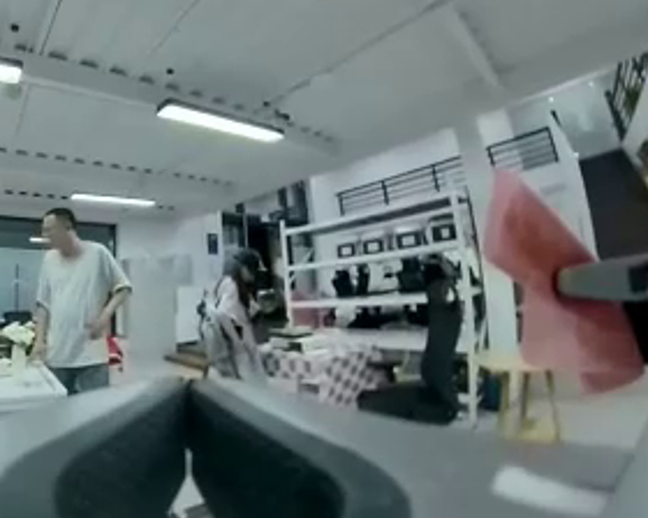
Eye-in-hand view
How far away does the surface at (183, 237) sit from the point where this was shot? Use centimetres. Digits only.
511.4
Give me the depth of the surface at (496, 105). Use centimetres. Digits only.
323.8
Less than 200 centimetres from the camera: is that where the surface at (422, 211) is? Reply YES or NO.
NO.
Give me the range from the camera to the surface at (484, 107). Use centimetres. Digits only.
331.1
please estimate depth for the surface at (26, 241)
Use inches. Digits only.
139.2
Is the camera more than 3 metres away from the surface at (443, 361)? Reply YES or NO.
NO.
